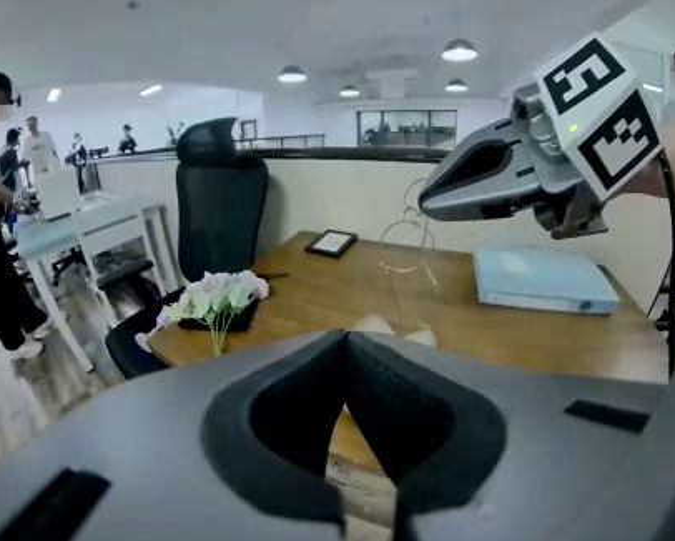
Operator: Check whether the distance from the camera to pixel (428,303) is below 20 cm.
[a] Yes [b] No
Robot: b
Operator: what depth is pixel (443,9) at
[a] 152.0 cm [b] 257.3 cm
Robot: b
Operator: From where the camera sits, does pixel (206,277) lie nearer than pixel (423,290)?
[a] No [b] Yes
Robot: b
